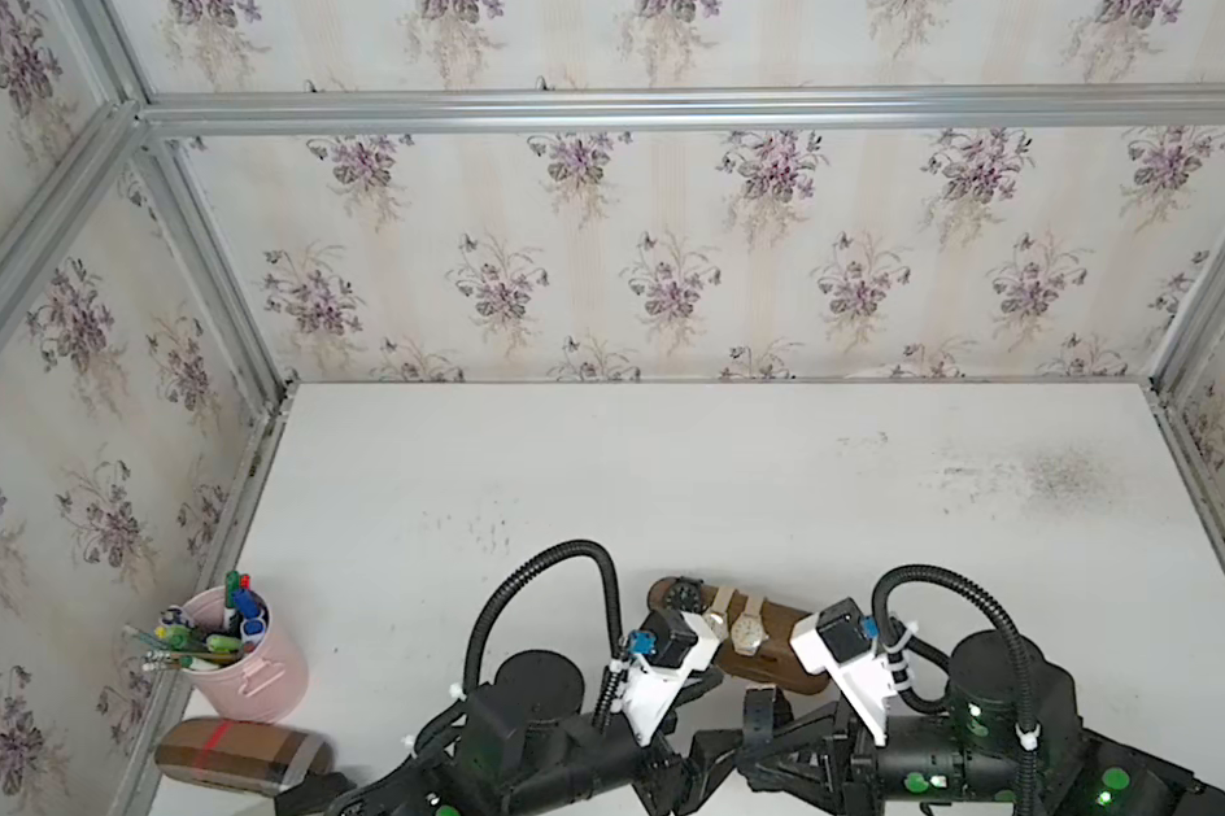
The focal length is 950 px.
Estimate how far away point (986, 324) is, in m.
1.207
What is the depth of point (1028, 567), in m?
1.076
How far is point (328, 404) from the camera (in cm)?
121.8
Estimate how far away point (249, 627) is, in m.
0.846
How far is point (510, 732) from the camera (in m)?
0.558
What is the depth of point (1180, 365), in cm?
121.6
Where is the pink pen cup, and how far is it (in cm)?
(226, 638), 84.1 cm
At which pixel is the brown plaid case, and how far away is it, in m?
(236, 754), 0.866 m
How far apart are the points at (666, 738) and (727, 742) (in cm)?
4.3
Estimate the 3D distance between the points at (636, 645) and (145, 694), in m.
0.657
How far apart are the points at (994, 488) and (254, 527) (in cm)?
85.6
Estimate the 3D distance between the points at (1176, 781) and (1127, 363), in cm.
82.2
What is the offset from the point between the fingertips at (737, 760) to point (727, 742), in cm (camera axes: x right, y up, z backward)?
-0.7, 1.3, 0.1
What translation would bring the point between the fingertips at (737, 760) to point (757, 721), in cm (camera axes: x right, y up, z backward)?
1.4, 2.9, 0.5
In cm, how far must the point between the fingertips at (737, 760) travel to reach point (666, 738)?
5.3
